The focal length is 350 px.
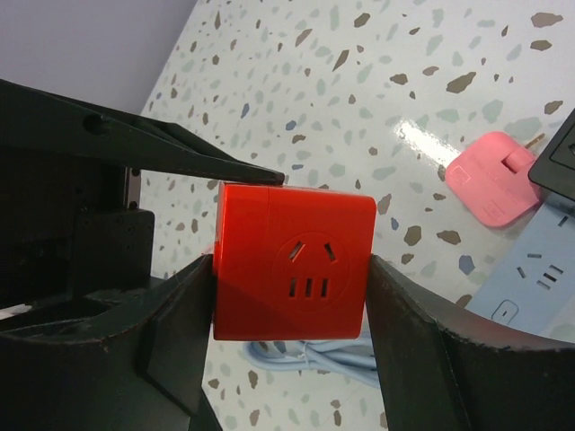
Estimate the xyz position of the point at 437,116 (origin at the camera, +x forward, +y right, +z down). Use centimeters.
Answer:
(31.3, 12.8, -9.3)

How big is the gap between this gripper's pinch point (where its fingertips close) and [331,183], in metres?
0.235

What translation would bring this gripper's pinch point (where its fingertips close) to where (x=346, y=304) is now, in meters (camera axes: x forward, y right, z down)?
(-0.013, 0.021, 0.014)

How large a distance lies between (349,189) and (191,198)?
10.27 inches

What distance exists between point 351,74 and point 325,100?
3.8 cm

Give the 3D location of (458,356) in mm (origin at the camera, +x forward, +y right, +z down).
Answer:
(61, 29, 24)

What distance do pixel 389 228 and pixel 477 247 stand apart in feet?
0.250

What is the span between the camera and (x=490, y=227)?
0.270 meters

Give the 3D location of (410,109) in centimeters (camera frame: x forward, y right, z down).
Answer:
(33.1, 10.9, -10.4)

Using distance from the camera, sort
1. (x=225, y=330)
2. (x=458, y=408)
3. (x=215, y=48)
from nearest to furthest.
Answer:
1. (x=458, y=408)
2. (x=225, y=330)
3. (x=215, y=48)

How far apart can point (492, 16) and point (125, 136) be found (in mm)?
316

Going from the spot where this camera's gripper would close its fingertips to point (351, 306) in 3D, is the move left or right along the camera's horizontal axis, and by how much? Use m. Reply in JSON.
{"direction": "right", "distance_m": 0.023}

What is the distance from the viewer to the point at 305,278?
132mm

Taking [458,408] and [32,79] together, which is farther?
[32,79]

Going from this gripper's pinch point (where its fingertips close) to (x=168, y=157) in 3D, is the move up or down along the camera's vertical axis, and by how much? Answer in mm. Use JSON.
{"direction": "up", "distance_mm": 44}

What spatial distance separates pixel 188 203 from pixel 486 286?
16.07 inches

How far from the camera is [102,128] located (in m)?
0.134

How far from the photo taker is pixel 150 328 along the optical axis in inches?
3.17

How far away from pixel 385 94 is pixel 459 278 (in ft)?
0.617

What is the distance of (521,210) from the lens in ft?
0.822

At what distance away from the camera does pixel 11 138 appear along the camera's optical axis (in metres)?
0.117

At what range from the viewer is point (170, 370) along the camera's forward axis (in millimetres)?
93

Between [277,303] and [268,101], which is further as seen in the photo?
[268,101]

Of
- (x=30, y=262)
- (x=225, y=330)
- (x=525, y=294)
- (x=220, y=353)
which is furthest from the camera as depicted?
(x=220, y=353)

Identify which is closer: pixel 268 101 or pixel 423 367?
pixel 423 367

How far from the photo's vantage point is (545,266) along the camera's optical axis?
0.229 m

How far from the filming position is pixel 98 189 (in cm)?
18.3
